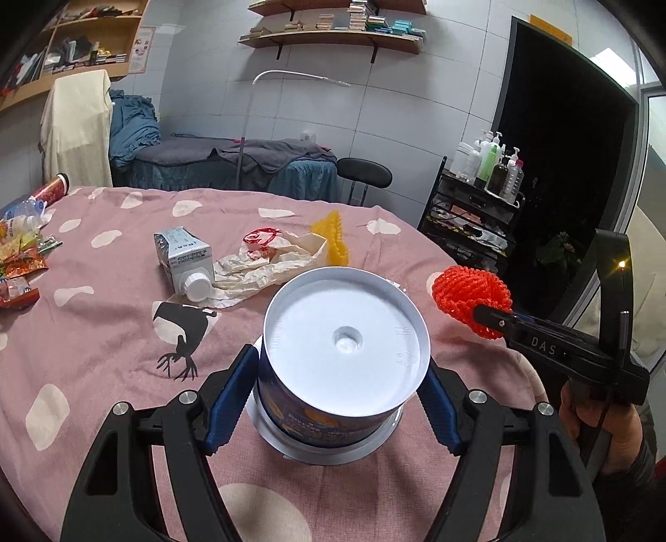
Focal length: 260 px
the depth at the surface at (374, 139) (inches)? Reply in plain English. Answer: The range from the camera to the surface at (374, 139) is 50.6 inches.
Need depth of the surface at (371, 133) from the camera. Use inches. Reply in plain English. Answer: The depth of the surface at (371, 133) is 50.3 inches.
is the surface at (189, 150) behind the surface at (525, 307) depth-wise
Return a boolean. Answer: false
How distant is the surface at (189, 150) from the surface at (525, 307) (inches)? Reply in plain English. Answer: In the real scene, the surface at (525, 307) and the surface at (189, 150) are separated by 114.1 inches, point to point.
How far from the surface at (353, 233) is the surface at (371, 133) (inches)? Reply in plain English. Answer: The 3D distance between the surface at (371, 133) and the surface at (353, 233) comes to 45.7 inches.
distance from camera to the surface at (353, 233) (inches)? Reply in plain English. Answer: The surface at (353, 233) sits 16.3 inches from the camera.
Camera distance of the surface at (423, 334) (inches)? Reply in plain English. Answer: The distance between the lens and the surface at (423, 334) is 3.8 inches.
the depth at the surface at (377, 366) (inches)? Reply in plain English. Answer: The camera is separated from the surface at (377, 366) by 3.4 inches.
